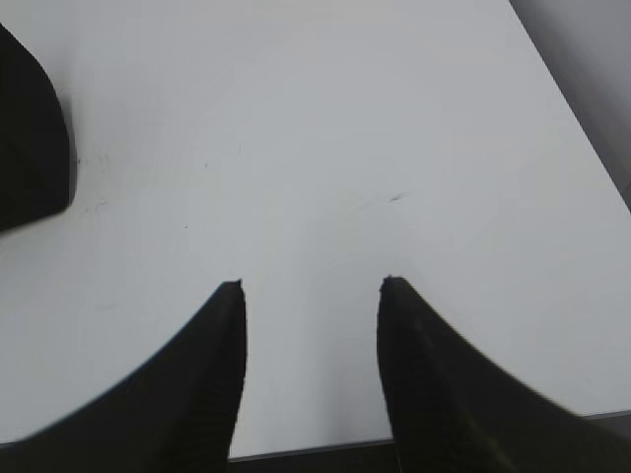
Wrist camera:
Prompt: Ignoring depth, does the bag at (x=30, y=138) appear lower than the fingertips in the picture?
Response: no

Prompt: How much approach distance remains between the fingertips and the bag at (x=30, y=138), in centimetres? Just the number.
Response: 25.8

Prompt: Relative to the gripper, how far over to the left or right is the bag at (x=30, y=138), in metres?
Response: 0.204 left

